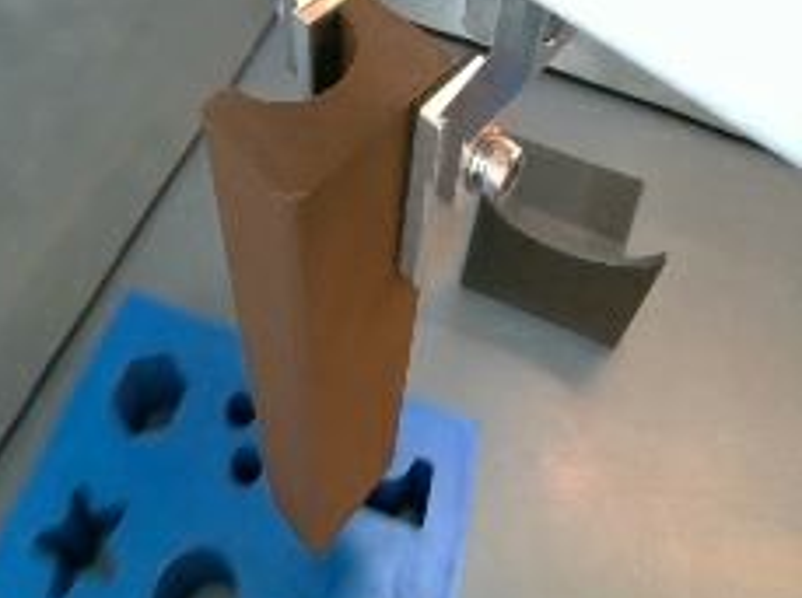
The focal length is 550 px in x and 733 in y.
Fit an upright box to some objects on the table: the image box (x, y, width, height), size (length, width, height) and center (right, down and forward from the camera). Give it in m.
- dark gray curved block: [462, 143, 203, 203]; [0.117, 0.105, 0.061]; [0.118, -0.042, 0.428] m

